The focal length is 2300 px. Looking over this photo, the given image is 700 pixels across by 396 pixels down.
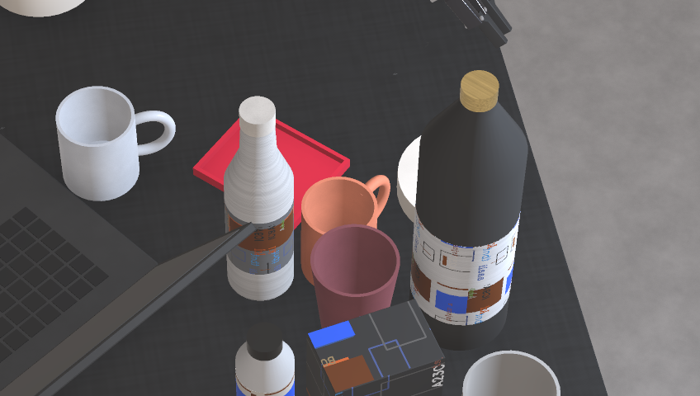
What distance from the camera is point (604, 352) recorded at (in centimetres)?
315.6

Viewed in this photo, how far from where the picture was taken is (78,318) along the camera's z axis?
2.03m

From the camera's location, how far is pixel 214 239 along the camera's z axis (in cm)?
193.9

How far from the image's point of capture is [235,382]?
200.3cm

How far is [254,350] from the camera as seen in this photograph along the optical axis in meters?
1.89

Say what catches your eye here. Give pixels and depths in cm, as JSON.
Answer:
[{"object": "bottle", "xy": [467, 215], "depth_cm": 187.0}]

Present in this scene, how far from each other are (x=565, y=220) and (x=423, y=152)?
145.4 cm

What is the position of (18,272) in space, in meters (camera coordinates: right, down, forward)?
(-0.295, 0.067, 2.054)

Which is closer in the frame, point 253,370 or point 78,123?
point 253,370

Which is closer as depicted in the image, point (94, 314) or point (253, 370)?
point (253, 370)

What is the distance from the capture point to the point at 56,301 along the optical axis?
6.678 feet

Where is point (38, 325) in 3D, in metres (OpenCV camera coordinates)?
(-0.273, 0.112, 2.020)

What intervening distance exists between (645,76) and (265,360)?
5.494 ft

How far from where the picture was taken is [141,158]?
2151 mm

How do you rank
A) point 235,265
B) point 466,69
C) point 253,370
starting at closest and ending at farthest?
point 253,370 < point 235,265 < point 466,69

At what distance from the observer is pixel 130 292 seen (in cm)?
199.4

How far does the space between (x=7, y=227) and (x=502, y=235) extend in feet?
1.54

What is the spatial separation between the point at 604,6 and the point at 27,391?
6.180 ft
